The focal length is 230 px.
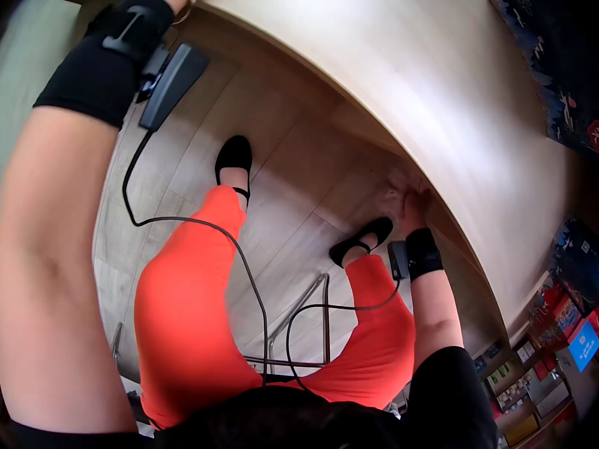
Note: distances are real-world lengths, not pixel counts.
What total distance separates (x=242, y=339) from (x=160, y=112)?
3.403 ft

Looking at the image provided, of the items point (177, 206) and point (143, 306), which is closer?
point (143, 306)

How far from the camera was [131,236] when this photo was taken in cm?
61.5

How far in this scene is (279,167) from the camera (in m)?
0.611

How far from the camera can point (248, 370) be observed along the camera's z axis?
0.296m

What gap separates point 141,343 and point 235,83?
55.2 cm

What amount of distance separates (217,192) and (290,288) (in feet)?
1.650

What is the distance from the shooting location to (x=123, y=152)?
478mm

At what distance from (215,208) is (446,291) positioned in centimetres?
43.6

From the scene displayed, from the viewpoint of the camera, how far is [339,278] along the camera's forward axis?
2.877 ft

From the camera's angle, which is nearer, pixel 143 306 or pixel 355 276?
pixel 143 306

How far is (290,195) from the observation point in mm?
657

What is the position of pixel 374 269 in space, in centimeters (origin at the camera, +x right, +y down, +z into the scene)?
(19.3, 11.5, 56.2)

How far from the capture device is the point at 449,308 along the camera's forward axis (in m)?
0.302

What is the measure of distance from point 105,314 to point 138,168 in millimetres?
864

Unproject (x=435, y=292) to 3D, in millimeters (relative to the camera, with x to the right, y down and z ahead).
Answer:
(230, 113, 324)

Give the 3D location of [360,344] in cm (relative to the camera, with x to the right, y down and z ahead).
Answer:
(13.3, 25.5, 42.9)

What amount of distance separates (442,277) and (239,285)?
668 millimetres

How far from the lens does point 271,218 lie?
672 millimetres

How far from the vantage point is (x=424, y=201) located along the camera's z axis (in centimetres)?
44.3
